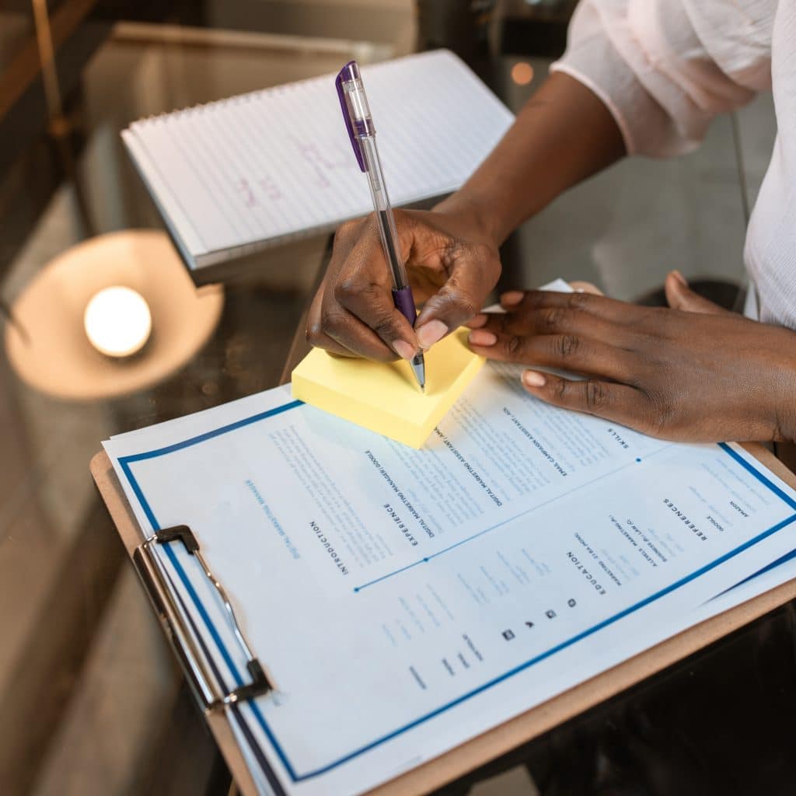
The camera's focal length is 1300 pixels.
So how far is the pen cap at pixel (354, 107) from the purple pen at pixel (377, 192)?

40 mm.

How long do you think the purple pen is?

153 mm.

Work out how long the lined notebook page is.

224 mm.

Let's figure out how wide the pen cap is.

12 mm.

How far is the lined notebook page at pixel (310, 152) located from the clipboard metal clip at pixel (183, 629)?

358 mm.

